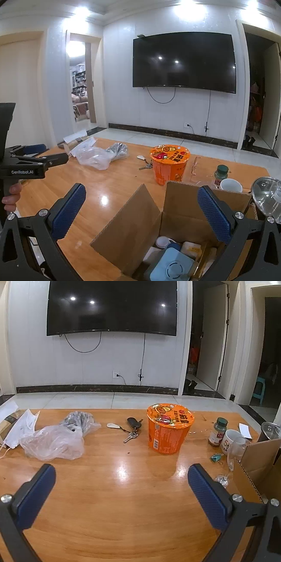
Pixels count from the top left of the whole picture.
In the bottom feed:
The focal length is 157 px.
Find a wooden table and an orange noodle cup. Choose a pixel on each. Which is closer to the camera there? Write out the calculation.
Wooden table: pixel (113, 502), depth: about 30.7 cm
Orange noodle cup: pixel (169, 427), depth: about 38.2 cm
Comparison: 30.7 < 38.2
Closer to the camera: wooden table
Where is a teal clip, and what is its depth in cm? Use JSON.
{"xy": [216, 457], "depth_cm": 40.5}
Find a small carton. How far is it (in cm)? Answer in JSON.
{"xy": [4, 425], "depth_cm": 42.3}
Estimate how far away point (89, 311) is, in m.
1.486
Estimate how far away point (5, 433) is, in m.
0.416
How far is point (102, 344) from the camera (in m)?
1.773
